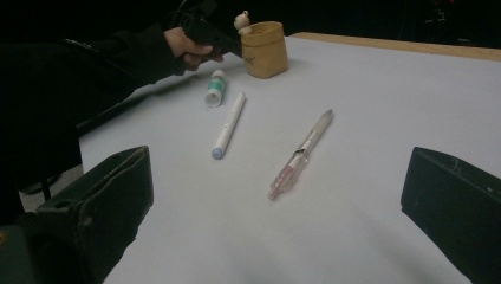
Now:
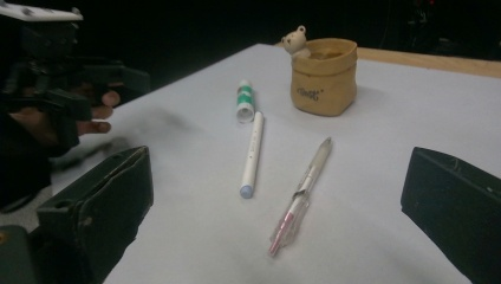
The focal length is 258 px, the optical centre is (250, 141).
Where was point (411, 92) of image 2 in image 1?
[413, 74]
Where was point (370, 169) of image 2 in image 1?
[366, 135]
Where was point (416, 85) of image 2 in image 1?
[418, 68]
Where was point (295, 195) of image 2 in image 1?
[296, 153]
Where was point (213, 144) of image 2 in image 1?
[224, 116]
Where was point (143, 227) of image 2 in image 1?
[160, 179]
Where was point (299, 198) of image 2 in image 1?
[299, 155]
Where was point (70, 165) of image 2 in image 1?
[95, 133]
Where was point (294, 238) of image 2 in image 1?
[292, 186]
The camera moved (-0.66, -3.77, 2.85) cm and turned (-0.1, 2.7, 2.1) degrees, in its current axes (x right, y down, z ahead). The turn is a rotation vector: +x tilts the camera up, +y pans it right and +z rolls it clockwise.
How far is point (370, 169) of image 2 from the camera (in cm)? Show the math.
Same point in image 1: (366, 135)
Lens distortion: small
Corrected for the turn = (366, 135) rotated by (0.1, -2.7, -2.1) degrees = (351, 131)
Parallax in y = 131 − 169 = -38 px
Pixels from centre = 131 − 141 = -10 px
Depth = (focal length × move down − pixels from centre × move ahead) ÷ parallax = (258 × (-3.77) − (-10) × 2.85) ÷ (-38) = (-972.66 − (-28.5)) ÷ (-38) = -944.16 ÷ (-38) = 24.8 cm
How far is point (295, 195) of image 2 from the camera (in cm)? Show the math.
Same point in image 1: (296, 153)
Lens distortion: small
Corrected for the turn = (296, 153) rotated by (0.1, -2.7, -2.1) degrees = (284, 151)
Parallax in y = 151 − 195 = -44 px
Pixels from centre = 151 − 141 = 10 px
Depth = (focal length × move down − pixels from centre × move ahead) ÷ parallax = (258 × (-3.77) − 10 × 2.85) ÷ (-44) = (-972.66 − 28.5) ÷ (-44) = -1001.16 ÷ (-44) = 22.8 cm
